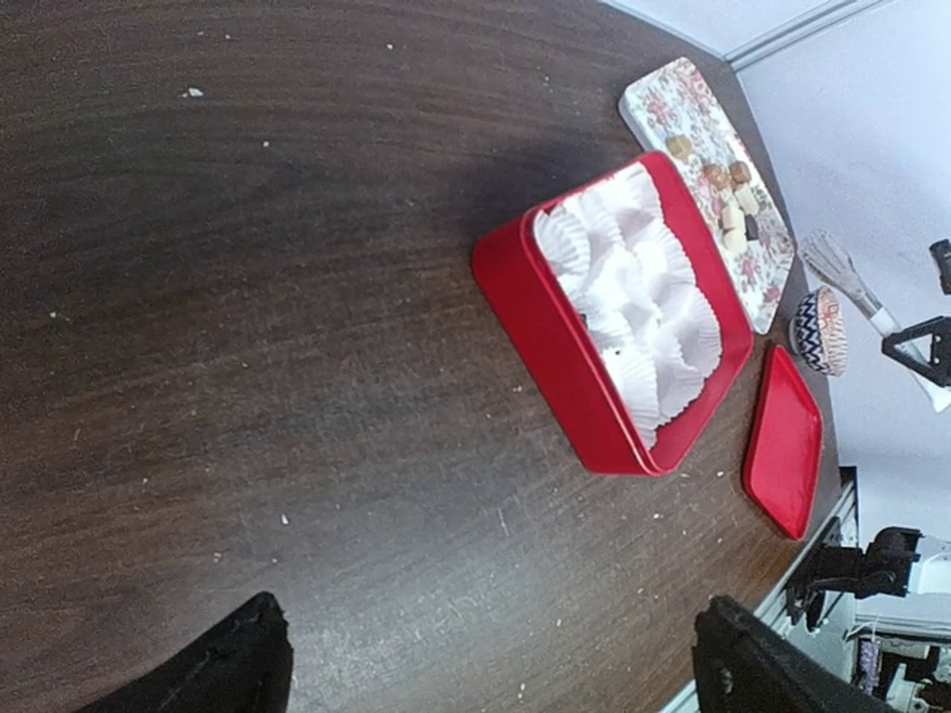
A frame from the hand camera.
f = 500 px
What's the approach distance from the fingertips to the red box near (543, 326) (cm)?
20.8 cm

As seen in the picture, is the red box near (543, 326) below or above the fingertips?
above

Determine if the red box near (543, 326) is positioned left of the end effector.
no

